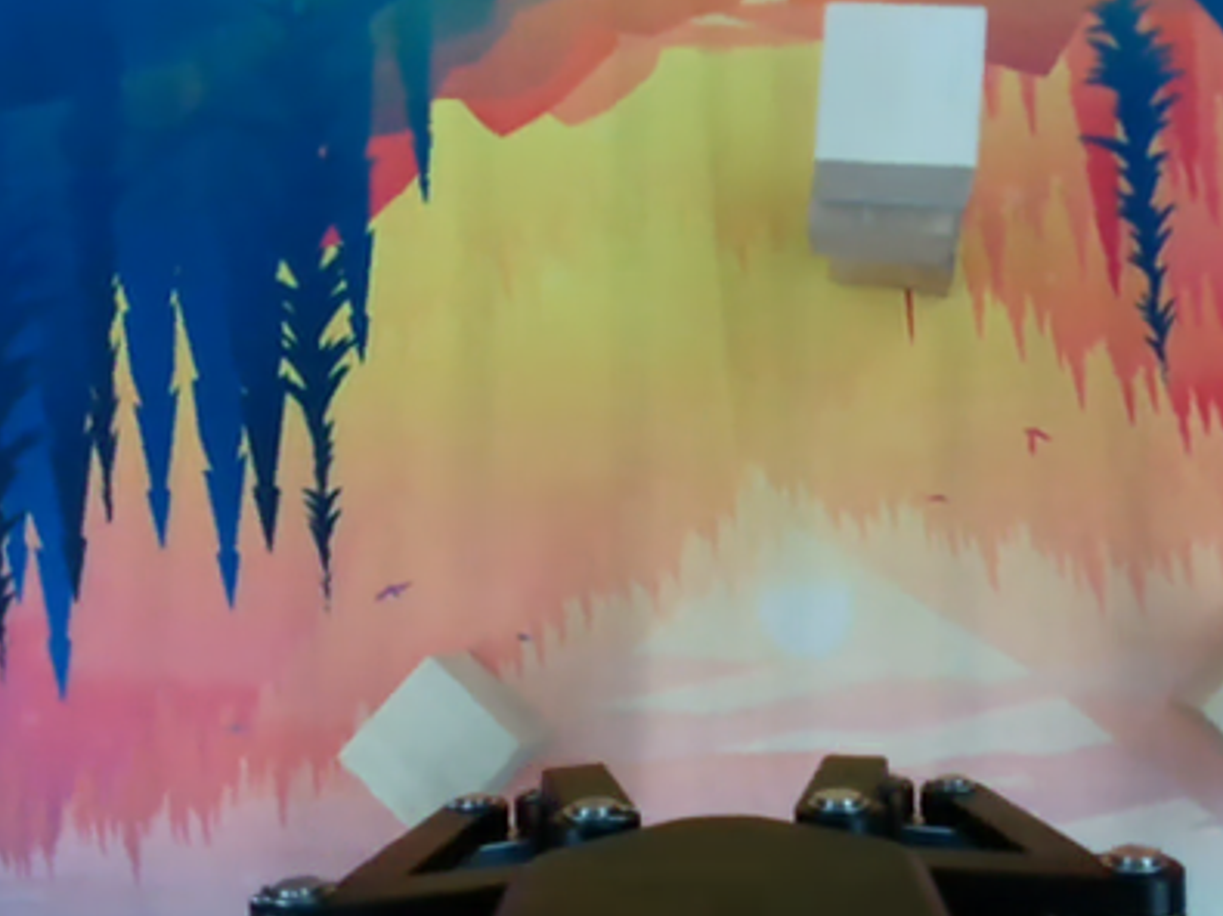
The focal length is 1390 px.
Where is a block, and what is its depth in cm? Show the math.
Position in the image: (444, 747)
Endpoints: (383, 804), (504, 684)
Size in pixels = √((504 - 383)² + (804 - 684)²) = 170 px
Real size ≈ 3.8 cm
Distance from the camera = focal length × real size / size in pixels = 1390 × 3.8 / 170 = 31.1 cm
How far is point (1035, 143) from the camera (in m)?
0.343
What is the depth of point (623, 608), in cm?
34.1
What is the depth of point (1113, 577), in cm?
33.1
